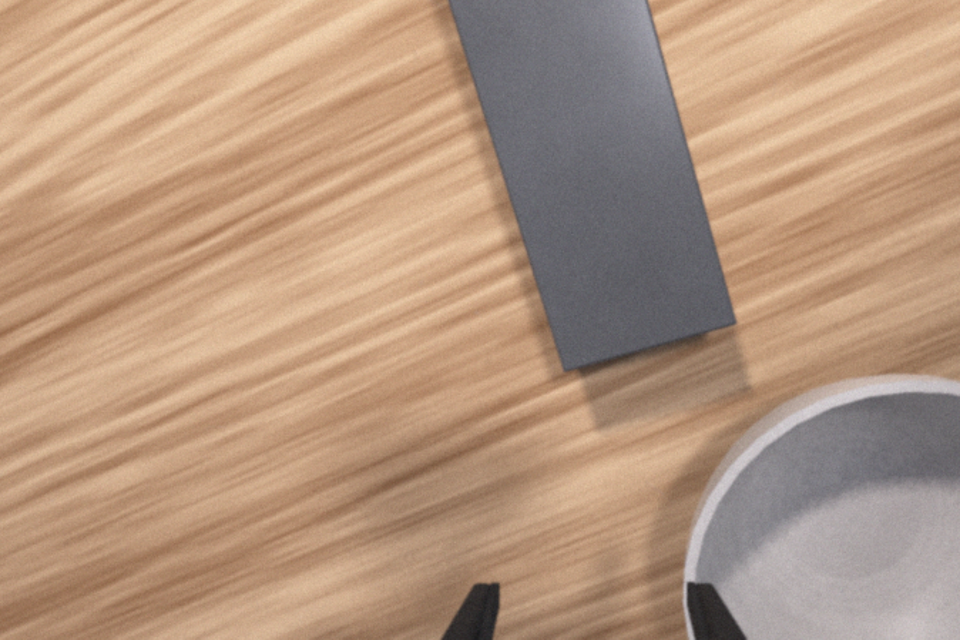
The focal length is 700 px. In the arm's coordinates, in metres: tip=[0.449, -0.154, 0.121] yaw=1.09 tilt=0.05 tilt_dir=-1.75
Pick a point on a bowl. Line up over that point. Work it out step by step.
Bowl: pixel (916, 520)
Where the gripper would land: (606, 422)
Gap right in the image ≈ 0.103 m
Gap up in the image ≈ -0.032 m
Image right, in the arm's axes = (cos(yaw), sin(yaw)) = (cos(1.09), sin(1.09)) = (0.462, 0.887)
Image up, in the arm's axes = (-sin(yaw), cos(yaw)) = (-0.887, 0.462)
Move = gap right × image right + gap up × image up = 0.103 × (0.462, 0.887) + (-0.032) × (-0.887, 0.462) = (0.076, 0.077) m
New position = tip + move = (0.449, -0.154) + (0.076, 0.077) = (0.525, -0.077) m
Distance to move = √(0.076² + 0.077²) = 0.108 m
Lined up before moving (within 0.02 m)? 0.108 ≥ 0.02, so no
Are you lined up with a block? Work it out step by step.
Block: pixel (590, 150)
Where the gripper would land: (606, 422)
Gap right in the image ≈ -0.003 m
Gap up in the image ≈ 0.090 m
Image right, in the arm's axes = (cos(yaw), sin(yaw)) = (cos(1.09), sin(1.09)) = (0.462, 0.887)
Image up, in the arm's axes = (-sin(yaw), cos(yaw)) = (-0.887, 0.462)
Move = gap right × image right + gap up × image up = -0.003 × (0.462, 0.887) + 0.090 × (-0.887, 0.462) = (-0.081, 0.039) m
New position = tip + move = (0.449, -0.154) + (-0.081, 0.039) = (0.368, -0.115) m
Distance to move = √((-0.081)² + 0.039²) = 0.090 m
Lined up (within 0.02 m)? 0.090 ≥ 0.02, so no
